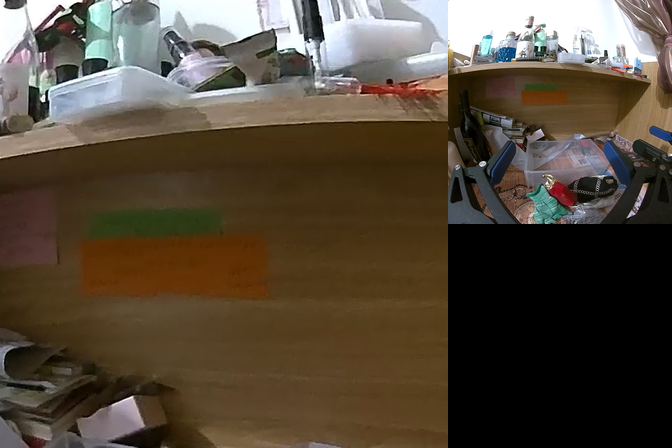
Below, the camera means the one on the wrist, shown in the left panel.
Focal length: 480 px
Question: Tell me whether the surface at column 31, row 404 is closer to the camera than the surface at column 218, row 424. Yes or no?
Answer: yes

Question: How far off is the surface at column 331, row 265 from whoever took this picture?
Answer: 46.0 cm

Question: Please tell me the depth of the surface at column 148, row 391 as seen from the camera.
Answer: 47.4 cm

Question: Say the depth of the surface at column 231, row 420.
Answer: 48.5 cm

